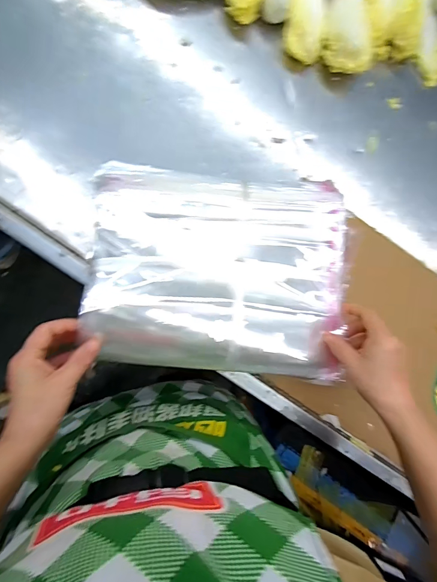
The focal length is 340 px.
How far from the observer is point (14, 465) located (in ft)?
0.98

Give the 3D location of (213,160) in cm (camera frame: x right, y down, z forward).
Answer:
(-0.6, -18.3, 47.9)

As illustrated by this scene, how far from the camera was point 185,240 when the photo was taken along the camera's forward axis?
0.41 meters

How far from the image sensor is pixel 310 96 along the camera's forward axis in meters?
0.49

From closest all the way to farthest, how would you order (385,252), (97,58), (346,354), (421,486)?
(421,486) → (346,354) → (97,58) → (385,252)

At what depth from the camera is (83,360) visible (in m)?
0.34

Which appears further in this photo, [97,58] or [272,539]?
[97,58]

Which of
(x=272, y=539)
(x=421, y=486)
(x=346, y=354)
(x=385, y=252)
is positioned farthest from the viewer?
(x=385, y=252)

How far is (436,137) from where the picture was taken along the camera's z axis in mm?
517

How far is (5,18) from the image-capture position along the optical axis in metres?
0.43

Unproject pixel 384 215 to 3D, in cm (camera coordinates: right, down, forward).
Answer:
(25.5, -11.7, 52.6)

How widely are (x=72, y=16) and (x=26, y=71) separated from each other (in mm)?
94

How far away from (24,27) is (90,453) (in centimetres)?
52.8

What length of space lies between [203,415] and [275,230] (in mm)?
272

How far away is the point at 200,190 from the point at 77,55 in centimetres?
24.9

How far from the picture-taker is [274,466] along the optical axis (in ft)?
1.36

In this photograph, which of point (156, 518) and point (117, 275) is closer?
point (156, 518)

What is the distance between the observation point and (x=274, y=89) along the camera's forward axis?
487mm

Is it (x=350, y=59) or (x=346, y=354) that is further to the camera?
(x=350, y=59)

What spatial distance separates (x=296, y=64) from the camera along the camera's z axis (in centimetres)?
48.5

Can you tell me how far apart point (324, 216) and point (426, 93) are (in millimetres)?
285

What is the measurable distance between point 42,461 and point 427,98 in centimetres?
75.1

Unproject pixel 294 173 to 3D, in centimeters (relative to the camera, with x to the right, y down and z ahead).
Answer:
(11.0, -17.0, 49.5)
